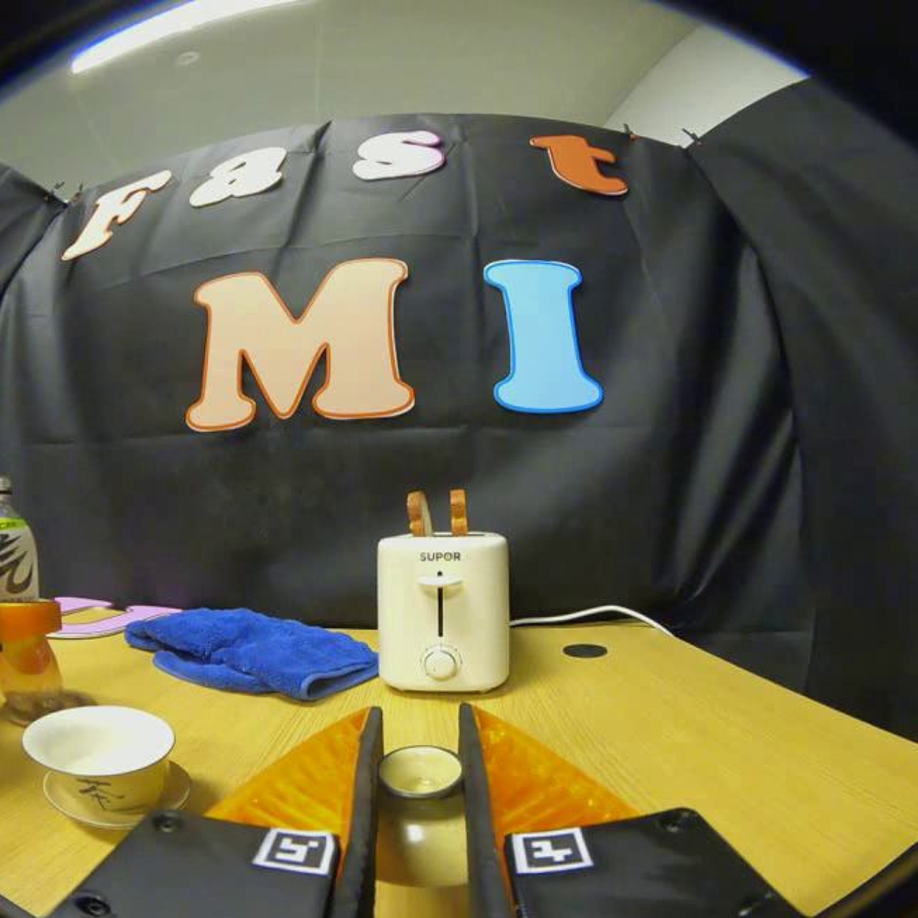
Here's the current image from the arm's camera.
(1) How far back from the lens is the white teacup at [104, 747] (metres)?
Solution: 0.172 metres.
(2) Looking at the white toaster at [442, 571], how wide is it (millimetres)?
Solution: 123 millimetres.
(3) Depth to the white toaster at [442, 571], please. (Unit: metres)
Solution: 0.403 metres.
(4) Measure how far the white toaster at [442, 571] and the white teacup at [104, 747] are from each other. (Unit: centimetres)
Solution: 31.4 centimetres.
